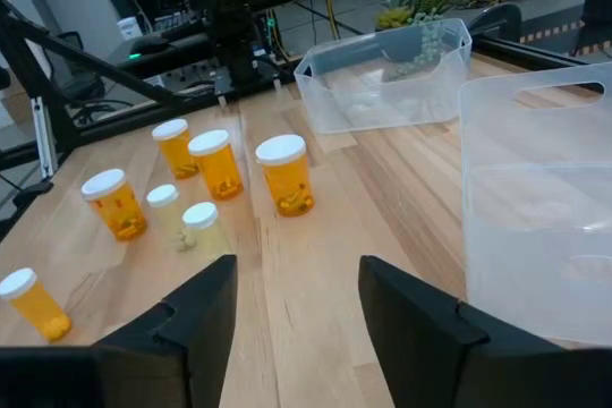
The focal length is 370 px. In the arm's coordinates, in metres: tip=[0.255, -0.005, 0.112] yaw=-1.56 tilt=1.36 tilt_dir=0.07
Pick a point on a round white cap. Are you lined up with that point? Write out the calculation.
Round white cap: at (17, 282)
Going straight down, the gripper lands: below the image
Gap right in the image ~ -0.226 m
Gap up in the image ~ 0.117 m
Image right, in the arm's axes = (cos(yaw), sin(yaw)) = (cos(-1.56), sin(-1.56)) = (0.011, -1.000)
Image up, in the arm's axes = (-sin(yaw), cos(yaw)) = (1.000, 0.011)
Move = gap right * image right + gap up * image up = -0.226 * (0.011, -1.000) + 0.117 * (1.000, 0.011) = (0.115, 0.227) m
Goal = tip + move = (0.255, -0.005) + (0.115, 0.227) = (0.370, 0.222) m
Length of the move = sqrt(0.115**2 + 0.227**2) = 0.254 m
Lined up (within 0.02 m)? 0.254 >= 0.02, so no
